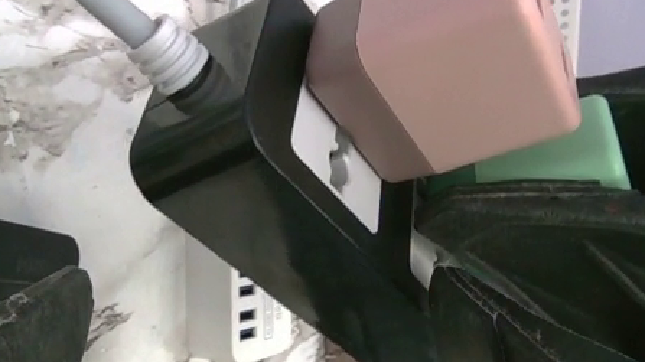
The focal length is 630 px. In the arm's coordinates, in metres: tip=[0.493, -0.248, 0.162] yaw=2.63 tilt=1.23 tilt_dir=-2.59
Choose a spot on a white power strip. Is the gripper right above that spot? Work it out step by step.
White power strip: pixel (238, 323)
Where the gripper would land: (262, 281)
Offset right in the picture ≈ 0.120 m, ignoring height (the point only appears left of the landing spot because of the viewpoint)
Offset up in the picture ≈ -0.026 m
Picture right, in the arm's axes = (cos(yaw), sin(yaw)) = (cos(2.63), sin(2.63)) = (-0.872, 0.490)
Picture up, in the arm's axes = (-sin(yaw), cos(yaw)) = (-0.490, -0.872)
Move = offset right * picture right + offset up * picture up = 0.120 * (-0.872, 0.490) + (-0.026) * (-0.490, -0.872) = (-0.092, 0.081) m
Target = tip + move = (0.493, -0.248) + (-0.092, 0.081) = (0.401, -0.167) m
Length of the move = sqrt((-0.092)^2 + 0.081^2) = 0.123 m
Lined up (within 0.02 m)? 0.123 >= 0.02, so no
